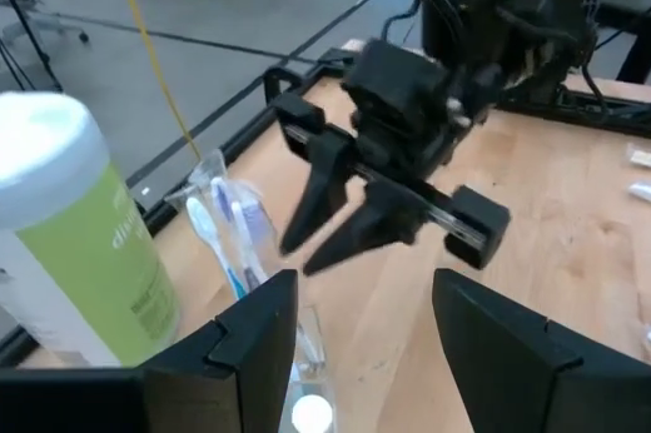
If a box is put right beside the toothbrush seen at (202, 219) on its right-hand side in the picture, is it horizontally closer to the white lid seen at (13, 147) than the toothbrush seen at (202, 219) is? No.
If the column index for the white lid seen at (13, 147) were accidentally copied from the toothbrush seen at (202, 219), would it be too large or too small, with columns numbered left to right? Too large.
